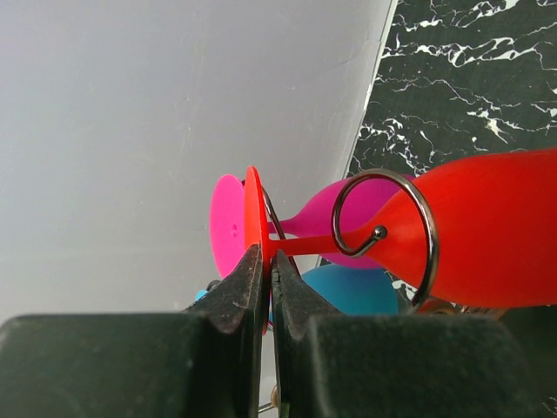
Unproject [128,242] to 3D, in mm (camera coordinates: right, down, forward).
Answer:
(-222, 48, 524)

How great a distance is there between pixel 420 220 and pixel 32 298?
0.551m

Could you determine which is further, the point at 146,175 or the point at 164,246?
the point at 164,246

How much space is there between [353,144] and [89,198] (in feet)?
1.406

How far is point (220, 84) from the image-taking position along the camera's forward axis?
0.484 meters

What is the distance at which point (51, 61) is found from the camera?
0.391 m

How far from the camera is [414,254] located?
0.495 feet

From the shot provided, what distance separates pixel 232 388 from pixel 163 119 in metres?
0.466

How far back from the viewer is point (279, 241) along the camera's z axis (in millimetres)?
152

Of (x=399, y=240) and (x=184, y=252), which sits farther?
(x=184, y=252)

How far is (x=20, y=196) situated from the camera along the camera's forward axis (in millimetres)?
434

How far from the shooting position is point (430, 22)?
0.466m

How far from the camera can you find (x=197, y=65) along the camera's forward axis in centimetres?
46.1

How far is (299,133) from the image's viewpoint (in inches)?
22.51

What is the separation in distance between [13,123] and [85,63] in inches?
4.37

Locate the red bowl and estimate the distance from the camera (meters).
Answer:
(496, 226), 0.143 meters

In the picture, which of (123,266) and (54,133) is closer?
(54,133)

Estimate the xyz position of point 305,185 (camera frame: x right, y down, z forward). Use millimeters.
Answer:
(61, -48, 622)

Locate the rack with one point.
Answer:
(426, 218)
